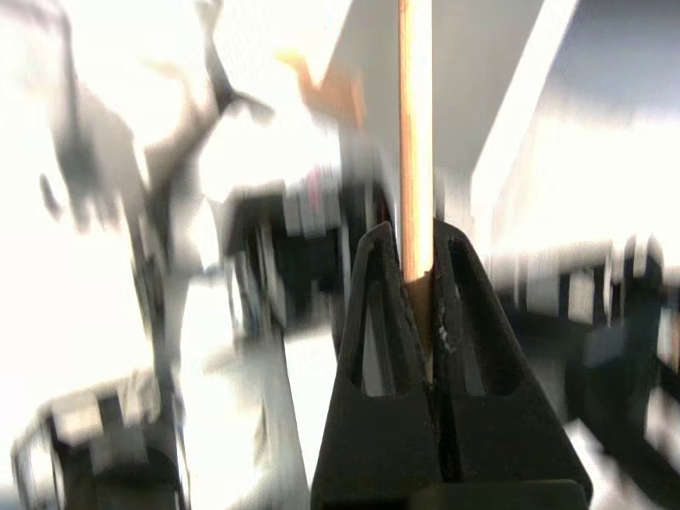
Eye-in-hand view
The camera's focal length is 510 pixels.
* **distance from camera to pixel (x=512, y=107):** 319 mm.
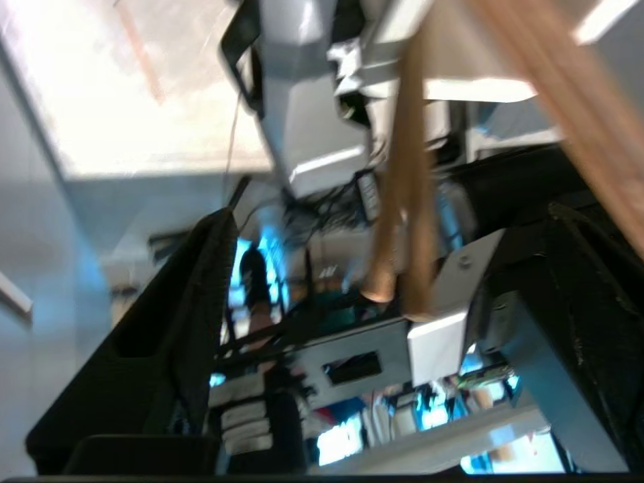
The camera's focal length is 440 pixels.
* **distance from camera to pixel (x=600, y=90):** 135 mm.
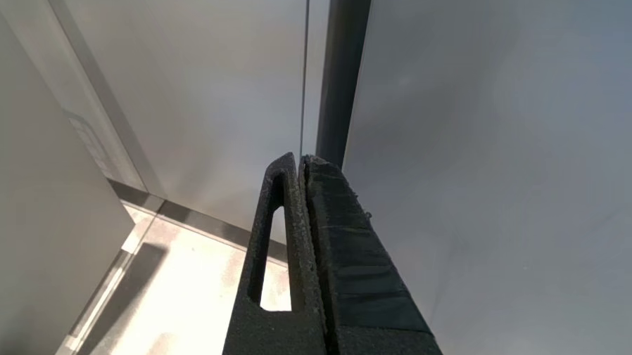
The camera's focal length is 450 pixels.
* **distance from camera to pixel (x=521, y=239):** 403 mm.
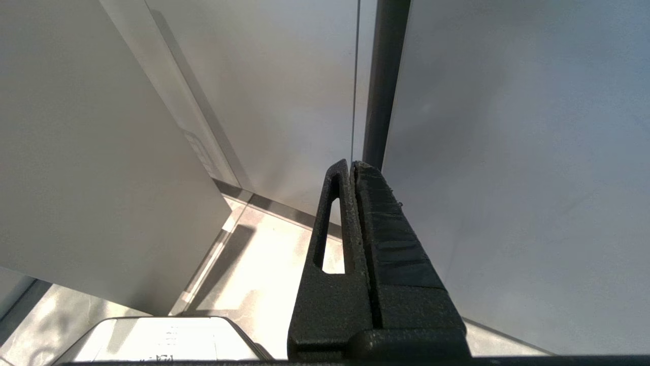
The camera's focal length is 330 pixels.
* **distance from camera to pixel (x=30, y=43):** 340 mm.
